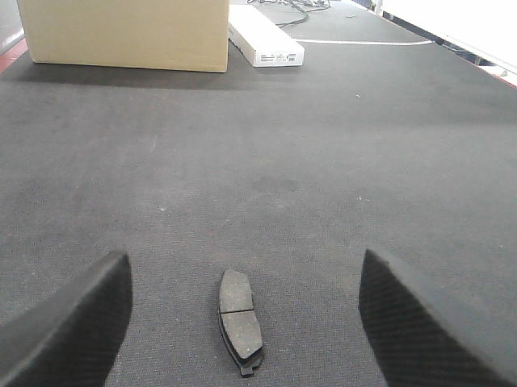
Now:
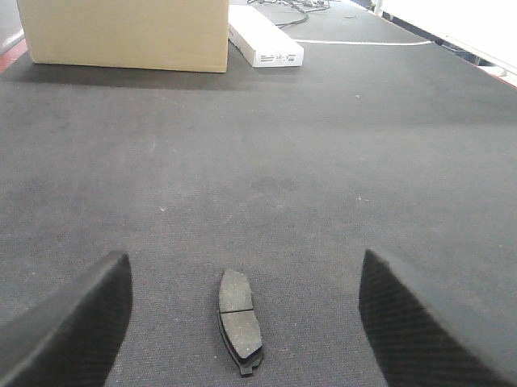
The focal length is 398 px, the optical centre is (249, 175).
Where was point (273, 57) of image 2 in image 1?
[273, 57]
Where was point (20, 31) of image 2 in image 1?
[20, 30]
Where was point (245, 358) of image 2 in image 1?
[246, 358]
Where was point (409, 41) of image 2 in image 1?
[409, 41]
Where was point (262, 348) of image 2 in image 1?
[262, 349]
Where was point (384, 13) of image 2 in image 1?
[384, 12]
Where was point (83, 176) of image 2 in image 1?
[83, 175]
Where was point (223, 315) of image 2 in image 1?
[223, 315]
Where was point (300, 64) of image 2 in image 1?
[301, 63]
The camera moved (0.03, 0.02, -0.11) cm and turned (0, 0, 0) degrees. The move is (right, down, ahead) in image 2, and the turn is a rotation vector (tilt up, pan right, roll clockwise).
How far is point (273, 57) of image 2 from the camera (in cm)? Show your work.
Match in image 1: (273, 57)
Lens distortion: small
Corrected for the turn = (273, 57) rotated by (0, 0, 0) degrees = (273, 57)
Disparity in x = 273 - 273 = 0 px, too small to triangulate
Estimated depth ≈ 103.0 cm
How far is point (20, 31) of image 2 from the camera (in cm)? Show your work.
Match in image 1: (20, 30)
Lens distortion: small
Corrected for the turn = (20, 30) rotated by (0, 0, 0) degrees = (20, 30)
Disparity in y = 30 - 31 = -1 px, too small to triangulate
Estimated depth ≈ 109.0 cm
